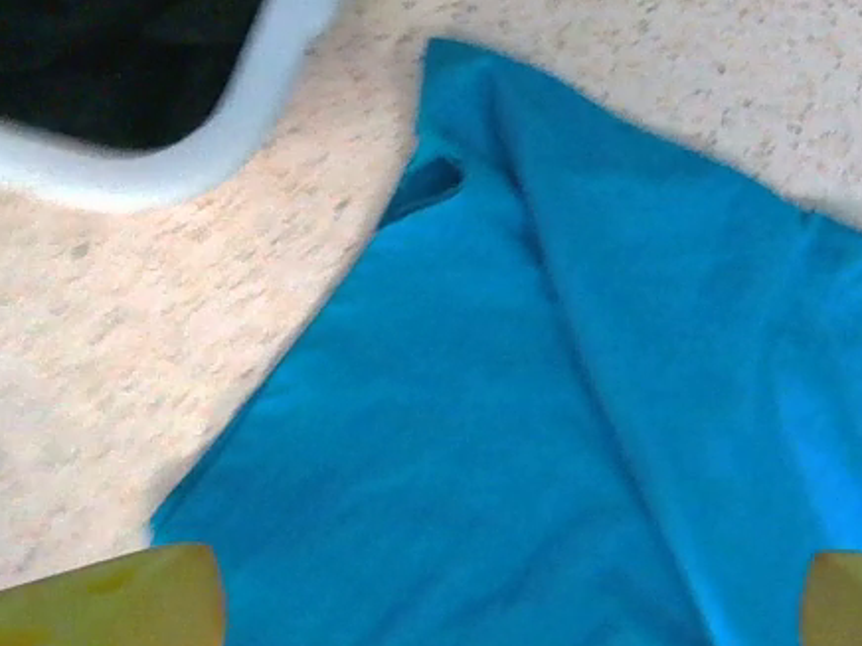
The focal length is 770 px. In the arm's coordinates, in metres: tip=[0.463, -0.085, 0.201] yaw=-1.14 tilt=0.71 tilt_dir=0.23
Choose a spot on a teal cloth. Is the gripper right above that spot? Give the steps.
Teal cloth: at (617, 486)
Where the gripper would land: (424, 515)
Error right in the picture: about 0.071 m
Error up in the picture: about 0.010 m
Picture right, in the arm's axes = (cos(yaw), sin(yaw)) = (cos(-1.14), sin(-1.14)) = (0.418, -0.909)
Picture up, in the arm's axes = (-sin(yaw), cos(yaw)) = (0.909, 0.418)
Move = error right * picture right + error up * picture up = 0.071 * (0.418, -0.909) + 0.010 * (0.909, 0.418) = (0.039, -0.060) m
Goal = tip + move = (0.463, -0.085) + (0.039, -0.060) = (0.502, -0.145) m
Length of the move = sqrt(0.039^2 + (-0.060)^2) = 0.072 m
Lined up (within 0.02 m)? 0.072 >= 0.02, so no
